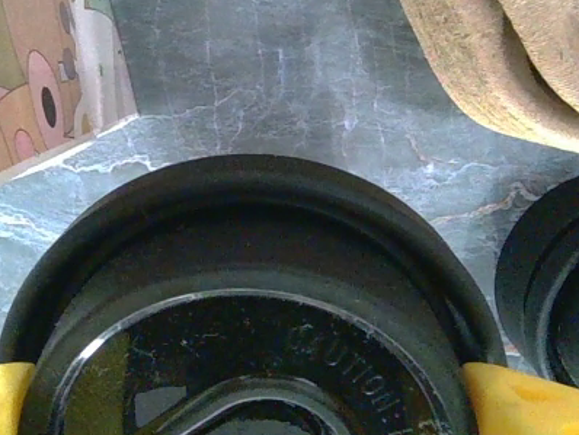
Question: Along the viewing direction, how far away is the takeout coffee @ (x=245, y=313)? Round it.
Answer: 8 centimetres.

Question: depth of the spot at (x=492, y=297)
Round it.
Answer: 23 centimetres.

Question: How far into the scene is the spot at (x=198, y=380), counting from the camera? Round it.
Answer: 8 centimetres.

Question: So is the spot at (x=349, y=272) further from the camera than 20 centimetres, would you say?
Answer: No.

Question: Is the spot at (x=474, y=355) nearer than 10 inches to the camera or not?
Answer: Yes.

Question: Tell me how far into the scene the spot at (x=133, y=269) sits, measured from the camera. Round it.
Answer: 8 centimetres.

